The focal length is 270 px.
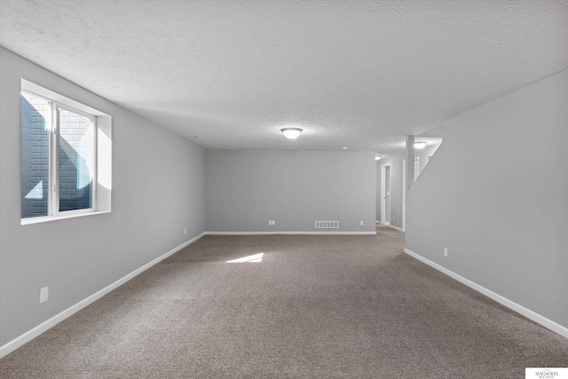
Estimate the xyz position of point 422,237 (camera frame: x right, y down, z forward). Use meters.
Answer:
(2.48, 0.86, 4.87)

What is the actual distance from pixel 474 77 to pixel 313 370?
2.89 meters

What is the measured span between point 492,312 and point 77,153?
4.88m

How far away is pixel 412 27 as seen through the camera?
1796 millimetres

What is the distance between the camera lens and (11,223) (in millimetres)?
2152

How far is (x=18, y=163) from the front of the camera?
87.4 inches

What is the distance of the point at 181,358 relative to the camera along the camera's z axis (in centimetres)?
204

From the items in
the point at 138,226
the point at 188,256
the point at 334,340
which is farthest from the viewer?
the point at 188,256

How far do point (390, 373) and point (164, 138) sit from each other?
187 inches

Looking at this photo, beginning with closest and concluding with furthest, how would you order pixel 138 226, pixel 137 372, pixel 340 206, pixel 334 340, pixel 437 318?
pixel 137 372, pixel 334 340, pixel 437 318, pixel 138 226, pixel 340 206

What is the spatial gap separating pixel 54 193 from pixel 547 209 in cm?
479

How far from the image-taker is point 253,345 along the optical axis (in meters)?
2.20

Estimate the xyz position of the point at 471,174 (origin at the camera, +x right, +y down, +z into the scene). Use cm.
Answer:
(250, -20, 363)

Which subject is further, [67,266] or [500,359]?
[67,266]

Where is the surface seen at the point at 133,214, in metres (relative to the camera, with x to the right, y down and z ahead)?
(-2.18, 0.36, 3.94)

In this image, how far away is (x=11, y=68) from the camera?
2.14 meters

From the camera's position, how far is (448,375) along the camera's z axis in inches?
73.0

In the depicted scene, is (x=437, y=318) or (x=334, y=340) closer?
(x=334, y=340)

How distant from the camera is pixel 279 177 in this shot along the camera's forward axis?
7.63 metres

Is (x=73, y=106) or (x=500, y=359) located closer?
(x=500, y=359)

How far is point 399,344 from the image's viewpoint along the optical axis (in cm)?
221

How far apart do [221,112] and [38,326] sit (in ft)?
9.87

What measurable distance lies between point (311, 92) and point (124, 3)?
1926mm
